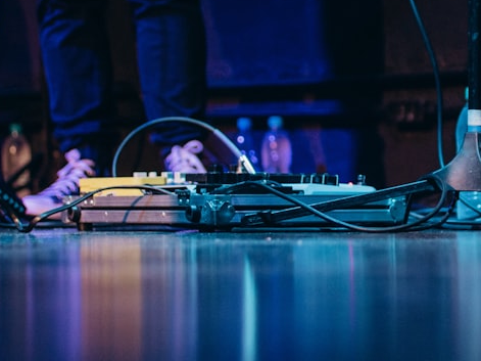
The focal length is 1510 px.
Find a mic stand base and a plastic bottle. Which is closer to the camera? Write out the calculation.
Mic stand base: at (451, 180), depth ~ 203.3 cm
Plastic bottle: at (16, 161), depth ~ 370.8 cm
Comparison: 203.3 < 370.8
Answer: mic stand base
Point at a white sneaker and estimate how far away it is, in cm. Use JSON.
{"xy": [60, 185], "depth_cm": 282.8}
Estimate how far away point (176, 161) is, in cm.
283.5
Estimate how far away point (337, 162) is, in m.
3.518
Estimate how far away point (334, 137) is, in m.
3.514
